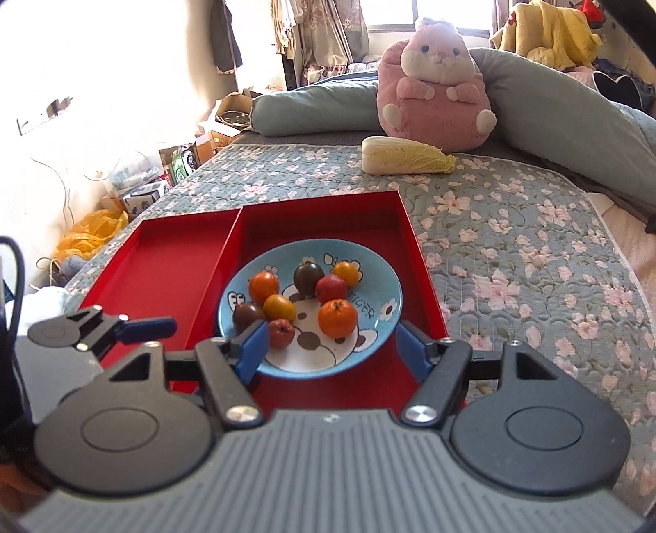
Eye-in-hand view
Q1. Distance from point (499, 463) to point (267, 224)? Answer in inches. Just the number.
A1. 17.5

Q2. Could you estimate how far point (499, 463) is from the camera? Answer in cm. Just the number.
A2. 3.8

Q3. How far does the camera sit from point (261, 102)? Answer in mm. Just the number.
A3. 894

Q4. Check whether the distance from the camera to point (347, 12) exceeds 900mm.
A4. yes

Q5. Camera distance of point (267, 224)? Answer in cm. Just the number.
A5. 45.6

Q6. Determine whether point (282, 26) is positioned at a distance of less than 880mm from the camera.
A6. no

